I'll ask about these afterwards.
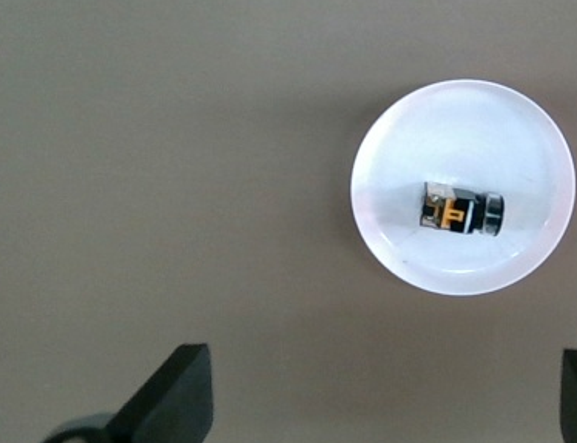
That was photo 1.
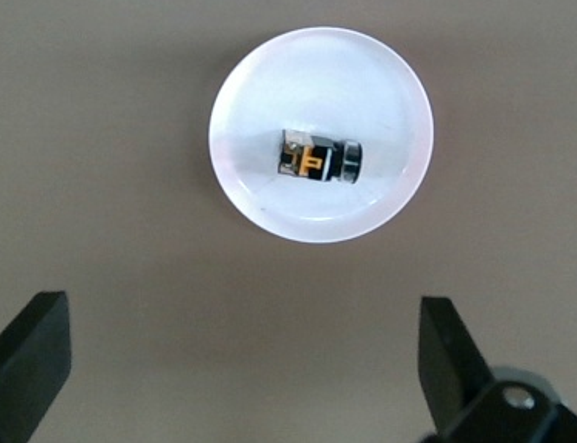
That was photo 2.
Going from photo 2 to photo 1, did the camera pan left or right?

Left.

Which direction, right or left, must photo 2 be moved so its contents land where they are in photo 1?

Right.

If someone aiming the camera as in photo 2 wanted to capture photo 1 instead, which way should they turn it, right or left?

Left.

